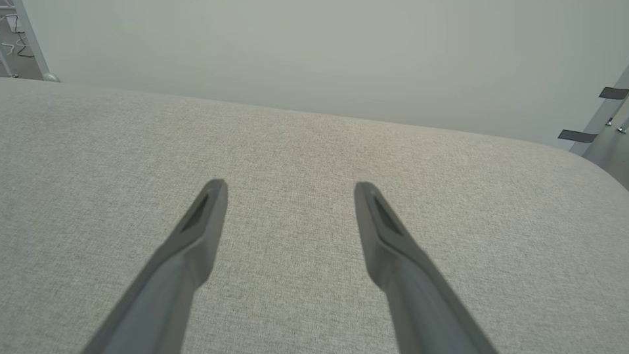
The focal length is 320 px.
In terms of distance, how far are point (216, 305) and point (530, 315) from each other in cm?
22.7

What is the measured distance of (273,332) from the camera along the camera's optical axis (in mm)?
215

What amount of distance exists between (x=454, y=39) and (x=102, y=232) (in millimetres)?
589

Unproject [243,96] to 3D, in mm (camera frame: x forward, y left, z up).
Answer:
(679, 155, 174)

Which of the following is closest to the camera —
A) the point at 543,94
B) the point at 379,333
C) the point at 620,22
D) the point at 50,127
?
the point at 379,333

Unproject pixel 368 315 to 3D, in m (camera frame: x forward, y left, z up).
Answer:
(0.233, -0.036, -0.096)

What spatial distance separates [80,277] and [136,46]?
0.586 meters

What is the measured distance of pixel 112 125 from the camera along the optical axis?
0.360m

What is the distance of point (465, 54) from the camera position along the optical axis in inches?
22.69

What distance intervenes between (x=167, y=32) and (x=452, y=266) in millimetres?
640

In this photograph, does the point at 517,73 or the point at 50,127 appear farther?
the point at 517,73

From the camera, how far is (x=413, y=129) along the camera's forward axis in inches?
18.12

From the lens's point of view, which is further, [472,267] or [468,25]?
[468,25]

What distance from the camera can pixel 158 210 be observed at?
0.271 meters

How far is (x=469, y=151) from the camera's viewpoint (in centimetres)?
42.3

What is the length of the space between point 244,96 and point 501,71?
1.599ft

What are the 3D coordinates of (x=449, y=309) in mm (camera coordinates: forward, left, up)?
(67, -26, -26)

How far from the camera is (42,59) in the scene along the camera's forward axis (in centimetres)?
68.5

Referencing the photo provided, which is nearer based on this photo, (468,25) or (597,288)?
(597,288)

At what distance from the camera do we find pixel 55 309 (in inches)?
7.91

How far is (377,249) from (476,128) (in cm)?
66.5

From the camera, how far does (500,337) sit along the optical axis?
0.237m

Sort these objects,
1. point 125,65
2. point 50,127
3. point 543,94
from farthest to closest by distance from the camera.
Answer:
point 125,65, point 543,94, point 50,127
